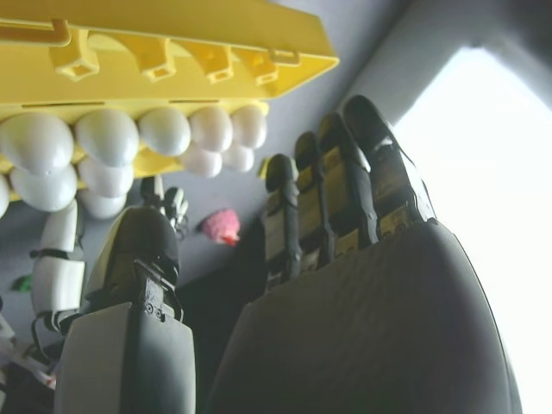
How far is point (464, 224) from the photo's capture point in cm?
40.8

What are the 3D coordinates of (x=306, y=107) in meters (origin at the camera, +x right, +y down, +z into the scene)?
(0.017, -0.169, 0.427)

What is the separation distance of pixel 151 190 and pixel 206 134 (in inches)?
5.33

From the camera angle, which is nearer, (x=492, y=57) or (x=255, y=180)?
(x=492, y=57)

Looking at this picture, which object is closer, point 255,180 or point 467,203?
point 467,203

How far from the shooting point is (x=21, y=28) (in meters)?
0.102

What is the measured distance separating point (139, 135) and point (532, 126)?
39.5cm

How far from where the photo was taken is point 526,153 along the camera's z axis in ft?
1.050

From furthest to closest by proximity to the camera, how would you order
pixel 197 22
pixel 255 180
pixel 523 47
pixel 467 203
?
pixel 255 180, pixel 467 203, pixel 523 47, pixel 197 22

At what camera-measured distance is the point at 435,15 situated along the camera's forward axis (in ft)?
1.122

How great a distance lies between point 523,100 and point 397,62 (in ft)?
0.538

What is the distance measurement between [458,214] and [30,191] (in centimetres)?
47.6

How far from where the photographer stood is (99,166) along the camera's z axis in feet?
0.761

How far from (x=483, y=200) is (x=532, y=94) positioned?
0.136m

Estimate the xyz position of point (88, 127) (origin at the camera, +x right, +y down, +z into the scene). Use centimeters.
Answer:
(-14.9, -6.6, 20.2)

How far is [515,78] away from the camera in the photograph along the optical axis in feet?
0.980

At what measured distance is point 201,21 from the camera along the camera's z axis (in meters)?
0.155

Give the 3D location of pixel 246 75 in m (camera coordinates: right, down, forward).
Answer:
(-0.047, -0.137, 0.270)

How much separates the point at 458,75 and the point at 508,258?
0.820 feet

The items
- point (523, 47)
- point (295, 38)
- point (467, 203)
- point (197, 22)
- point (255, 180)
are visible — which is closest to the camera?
point (197, 22)

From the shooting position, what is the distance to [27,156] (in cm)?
17.9

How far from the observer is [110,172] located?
9.33 inches

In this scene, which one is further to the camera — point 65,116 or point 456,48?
point 456,48
